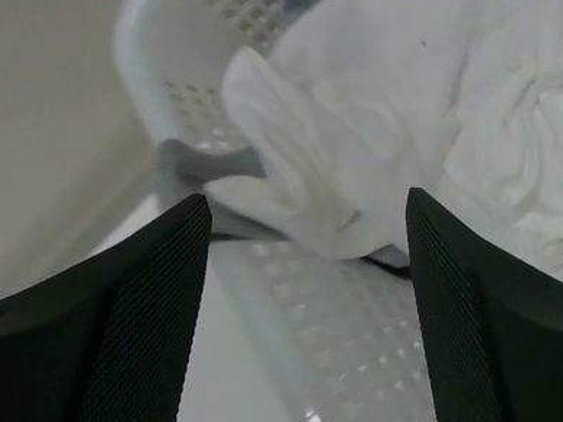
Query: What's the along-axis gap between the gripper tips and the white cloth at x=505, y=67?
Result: 11.2 centimetres forward.
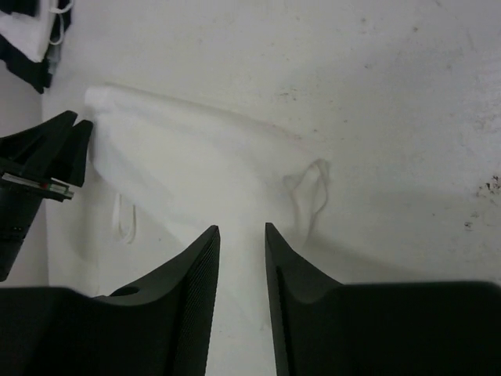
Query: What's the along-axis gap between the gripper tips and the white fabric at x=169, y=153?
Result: 12.8 centimetres forward.
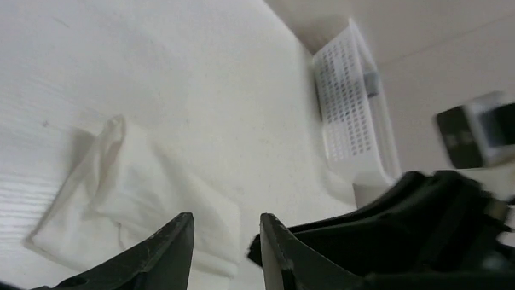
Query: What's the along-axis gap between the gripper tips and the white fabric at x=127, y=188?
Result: 6.4 centimetres forward.
